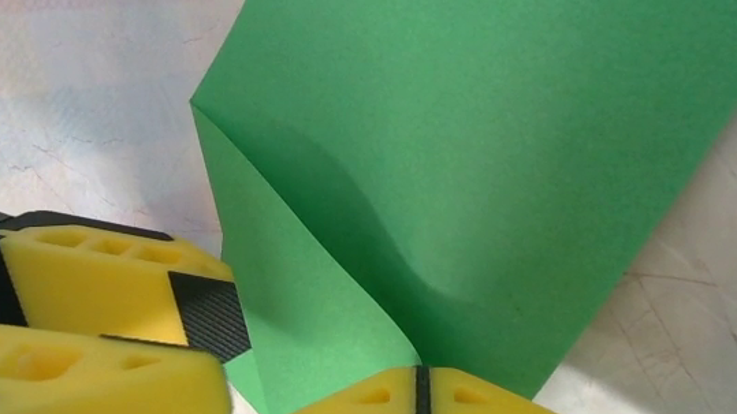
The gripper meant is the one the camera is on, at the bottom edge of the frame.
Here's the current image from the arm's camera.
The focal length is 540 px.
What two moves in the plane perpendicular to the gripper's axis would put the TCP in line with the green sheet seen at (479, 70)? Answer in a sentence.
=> The gripper should go 9 mm to the right and 52 mm up.
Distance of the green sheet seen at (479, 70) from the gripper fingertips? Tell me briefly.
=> Close to 57 mm.
